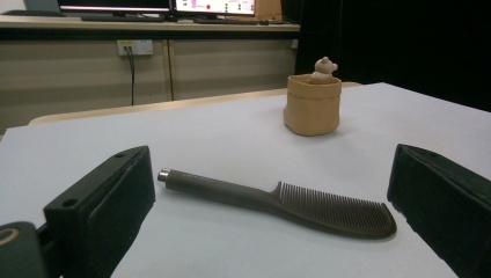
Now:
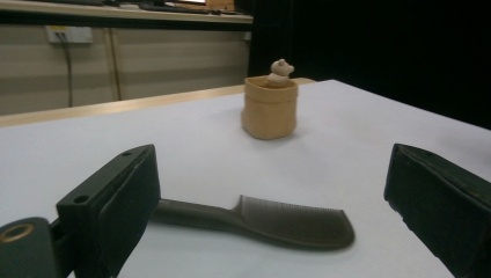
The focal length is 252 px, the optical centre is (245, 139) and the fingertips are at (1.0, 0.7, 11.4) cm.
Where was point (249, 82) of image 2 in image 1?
[292, 79]
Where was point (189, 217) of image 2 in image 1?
[229, 194]
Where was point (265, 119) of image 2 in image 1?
[307, 116]
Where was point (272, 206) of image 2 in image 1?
[309, 194]
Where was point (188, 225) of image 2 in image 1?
[228, 202]
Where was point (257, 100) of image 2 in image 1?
[299, 96]
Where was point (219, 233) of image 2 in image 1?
[258, 213]
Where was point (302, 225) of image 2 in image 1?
[340, 212]
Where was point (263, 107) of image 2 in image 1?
[305, 103]
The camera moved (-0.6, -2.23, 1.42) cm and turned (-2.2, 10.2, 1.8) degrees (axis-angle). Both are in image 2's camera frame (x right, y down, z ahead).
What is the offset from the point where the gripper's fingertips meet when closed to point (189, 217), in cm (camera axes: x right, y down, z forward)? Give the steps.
In image 1: (229, 194)
Lens distortion: small
With the camera's turn undone = (229, 194) rotated by (2.2, -10.2, -1.8) degrees = (185, 186)
Disparity in y = 186 - 217 = -31 px
Pixels from centre = 186 - 139 = 47 px
Depth = (focal length * move down - pixels from centre * move ahead) / disparity = (252 * (-2.23) - 47 * 1.42) / (-31) = (-561.96 - 66.74) / (-31) = -628.7 / (-31) = 20.3 cm
Right of the camera = (x - centre x) * depth / focal length = (189 - 245) * 20.3 / 252 = -4.5 cm
Down from the camera = (y - centre y) * depth / focal length = (217 - 139) * 20.3 / 252 = 6.3 cm
From the fingertips = (right, down, depth) - fingertips = (-4.5, 6.3, 20.3) - (1.0, 0.7, 11.4) = (-5.5, 5.6, 8.9) cm
Would closing now pinch that exact spot? no
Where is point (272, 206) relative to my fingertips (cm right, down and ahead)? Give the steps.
In image 1: (309, 194)
Lens distortion: small
With the camera's turn undone = (309, 194) rotated by (2.2, -10.2, -1.8) degrees = (264, 181)
Disparity in y = 181 - 206 = -25 px
Pixels from centre = 181 - 139 = 42 px
Depth = (focal length * move down - pixels from centre * move ahead) / disparity = (252 * (-2.23) - 42 * 1.42) / (-25) = (-561.96 - 59.64) / (-25) = -621.6 / (-25) = 24.9 cm
Right of the camera = (x - centre x) * depth / focal length = (272 - 245) * 24.9 / 252 = 2.7 cm
Down from the camera = (y - centre y) * depth / focal length = (206 - 139) * 24.9 / 252 = 6.6 cm
From the fingertips = (right, down, depth) - fingertips = (2.7, 6.6, 24.9) - (1.0, 0.7, 11.4) = (1.7, 5.9, 13.5) cm
Would closing now pinch that exact spot? no
